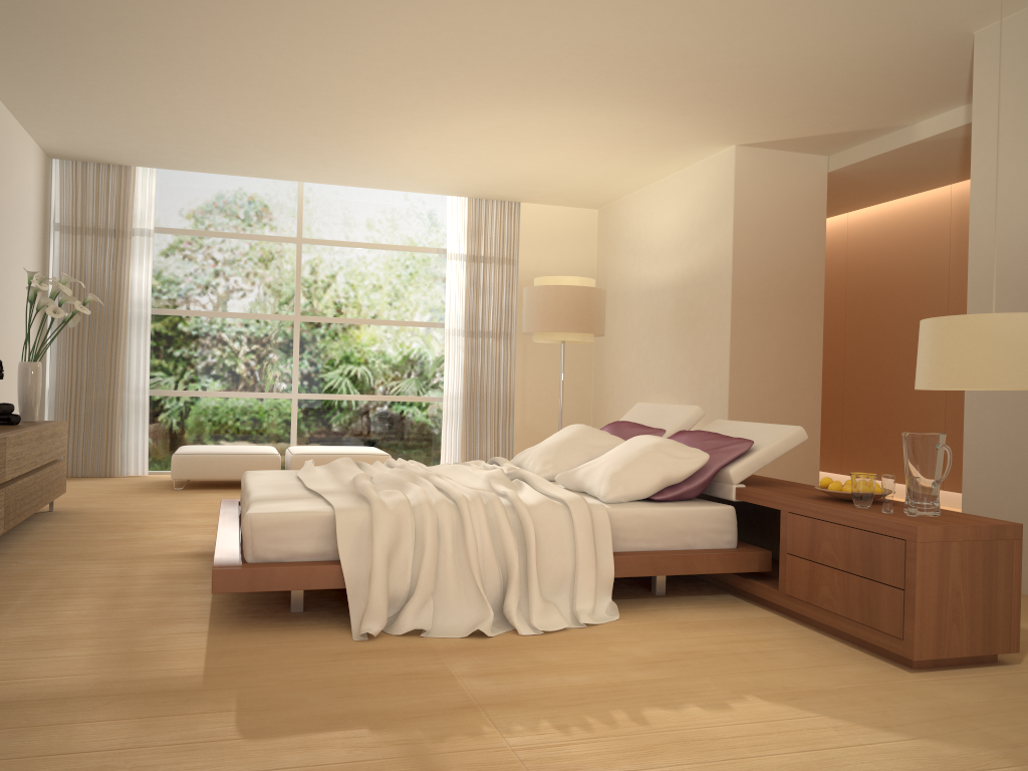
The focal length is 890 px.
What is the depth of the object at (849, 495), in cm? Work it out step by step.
Edge pixels: (815, 489), (883, 495)
Real size ≈ 30.3 cm
Size in the image = sqrt((883 - 815)^2 + (495 - 489)^2) = 68 px
Distance = focal length * real size / size in the image = 890 * 30.3 / 68 = 396.6 cm
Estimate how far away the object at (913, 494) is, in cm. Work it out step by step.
Edge pixels: (913, 476), (911, 516)
Real size ≈ 15.5 cm
Size in the image = sqrt((913 - 911)^2 + (516 - 476)^2) = 40 px
Distance = focal length * real size / size in the image = 890 * 15.5 / 40 = 344.9 cm
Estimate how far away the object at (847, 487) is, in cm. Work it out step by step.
Edge pixels: (820, 483), (881, 488)
Real size ≈ 27.5 cm
Size in the image = sqrt((881 - 820)^2 + (488 - 483)^2) = 61 px
Distance = focal length * real size / size in the image = 890 * 27.5 / 61 = 401.2 cm
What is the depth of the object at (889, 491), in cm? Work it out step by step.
Edge pixels: (888, 474), (888, 514)
Real size ≈ 16.1 cm
Size in the image = 514 - 474 = 40 px
Distance = focal length * real size / size in the image = 890 * 16.1 / 40 = 358.2 cm
